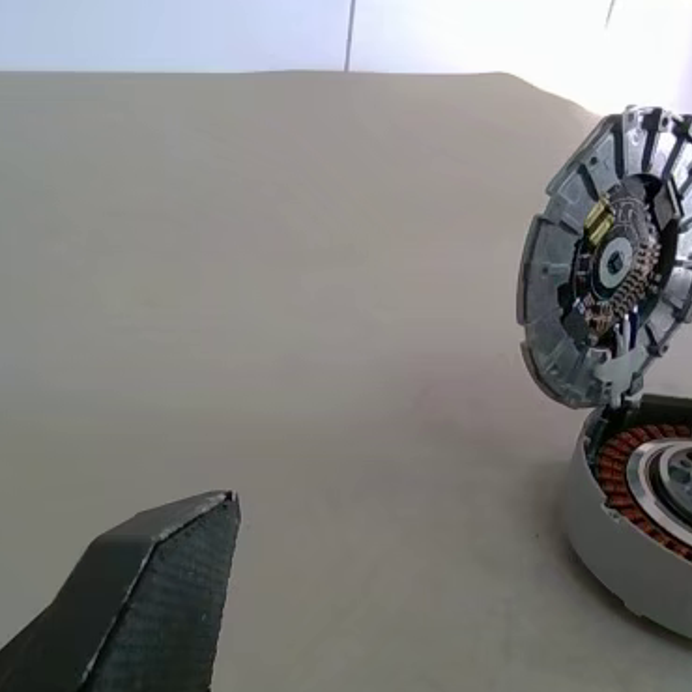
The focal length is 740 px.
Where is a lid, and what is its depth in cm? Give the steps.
Pixel: (614, 264)
Opposite edges: (580, 406), (650, 109)
Span in pixels = √((650 - 580)² + (406 - 109)²) = 305 px
Real span ≈ 8.8 cm
Distance from the camera = focal length · real span / span in pixels = 740 · 8.8 / 305 = 21.4 cm
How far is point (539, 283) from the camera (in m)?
0.205
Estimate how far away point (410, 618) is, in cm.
19.3
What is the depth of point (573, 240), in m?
0.207
